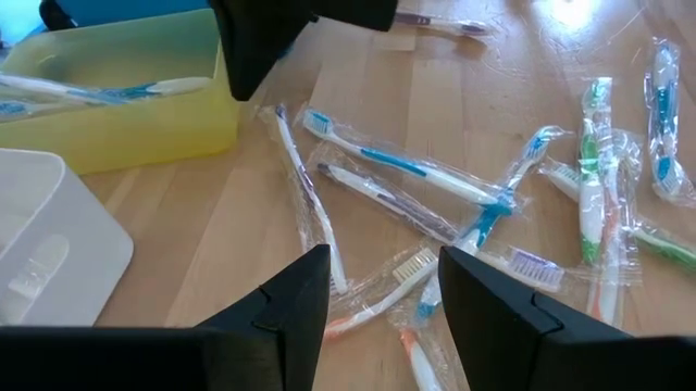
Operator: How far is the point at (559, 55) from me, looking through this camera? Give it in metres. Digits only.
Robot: 0.344
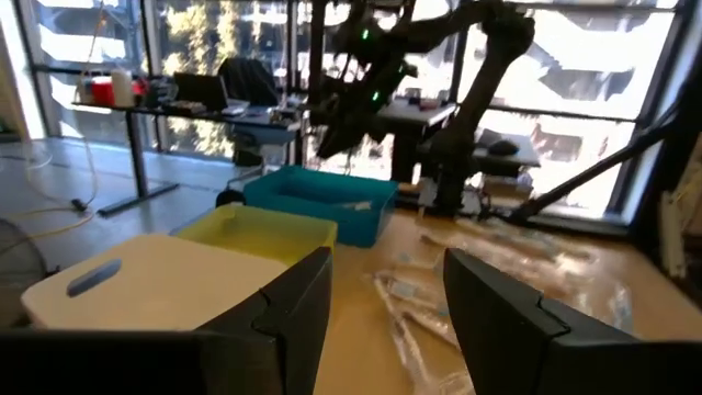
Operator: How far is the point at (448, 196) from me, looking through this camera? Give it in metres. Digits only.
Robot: 0.743
